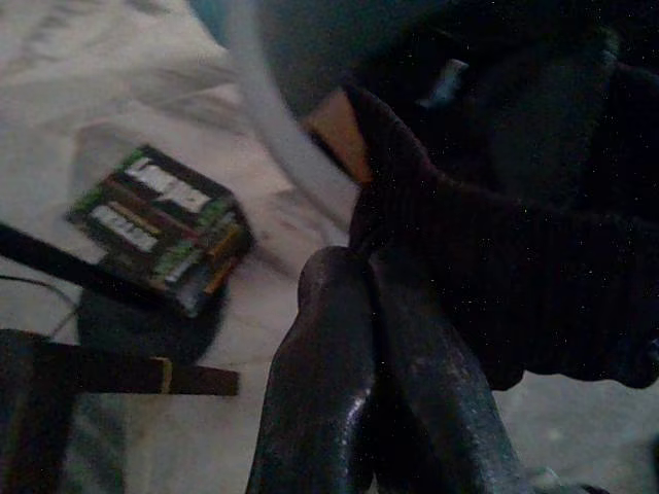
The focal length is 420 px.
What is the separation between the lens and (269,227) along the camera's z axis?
0.771 m

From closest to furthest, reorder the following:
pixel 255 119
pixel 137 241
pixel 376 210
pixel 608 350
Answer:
pixel 608 350 < pixel 376 210 < pixel 255 119 < pixel 137 241

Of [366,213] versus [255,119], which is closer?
[366,213]

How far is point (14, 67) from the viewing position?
0.992 metres

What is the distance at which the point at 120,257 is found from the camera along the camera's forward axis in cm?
63.9

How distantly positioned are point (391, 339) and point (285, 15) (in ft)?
0.706

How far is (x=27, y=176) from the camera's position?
2.917 feet

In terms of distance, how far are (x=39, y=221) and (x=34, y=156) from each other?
16.4 cm

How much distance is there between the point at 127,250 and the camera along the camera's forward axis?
0.639 meters

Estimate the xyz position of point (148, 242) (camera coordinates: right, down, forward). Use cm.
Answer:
(-28.7, -1.0, 64.1)

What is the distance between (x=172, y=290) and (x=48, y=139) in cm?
58.0

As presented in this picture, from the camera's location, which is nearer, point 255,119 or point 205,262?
point 255,119

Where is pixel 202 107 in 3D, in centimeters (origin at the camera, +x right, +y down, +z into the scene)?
(-28.1, -30.1, 88.0)

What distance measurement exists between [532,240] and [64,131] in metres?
1.084

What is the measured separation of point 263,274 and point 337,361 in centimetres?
69.8

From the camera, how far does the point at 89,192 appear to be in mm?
683

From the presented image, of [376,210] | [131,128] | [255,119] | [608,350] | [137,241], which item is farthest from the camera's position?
[131,128]

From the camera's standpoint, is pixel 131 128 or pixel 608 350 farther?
pixel 131 128

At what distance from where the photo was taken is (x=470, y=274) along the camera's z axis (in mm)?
79

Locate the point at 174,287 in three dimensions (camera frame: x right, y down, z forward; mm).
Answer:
(-238, 58, 617)

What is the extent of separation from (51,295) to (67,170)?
0.280 m

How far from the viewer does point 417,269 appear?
2.94 inches

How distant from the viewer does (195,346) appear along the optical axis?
70.6 cm
